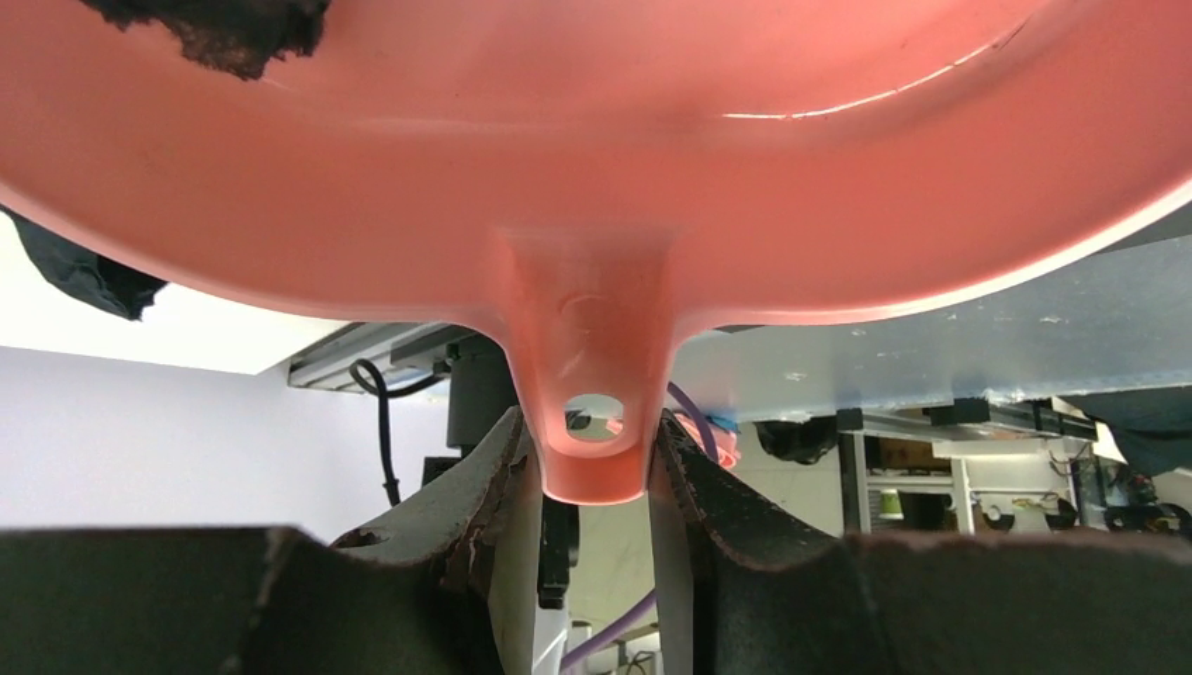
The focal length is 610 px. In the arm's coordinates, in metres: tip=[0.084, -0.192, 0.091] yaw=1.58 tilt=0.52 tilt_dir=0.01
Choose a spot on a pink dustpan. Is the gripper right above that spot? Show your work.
Pink dustpan: pixel (585, 176)
Going straight down, the gripper lands at: (599, 154)
Offset right in the picture: about -0.001 m
Offset up in the picture: about 0.055 m (as if seen from straight overhead; perspective puts the point's pixel below the landing spot)
Picture right, in the arm's axes = (cos(yaw), sin(yaw)) = (cos(1.58), sin(1.58)) = (-0.009, 1.000)
Picture up, in the arm's axes = (-sin(yaw), cos(yaw)) = (-1.000, -0.009)
Move = offset right * picture right + offset up * picture up = -0.001 * (-0.009, 1.000) + 0.055 * (-1.000, -0.009) = (-0.055, -0.001) m
Target = tip + move = (0.084, -0.192) + (-0.055, -0.001) = (0.029, -0.193) m
Length of the move = sqrt((-0.055)^2 + (-0.001)^2) = 0.055 m
Lined up (within 0.02 m)? 0.055 >= 0.02, so no
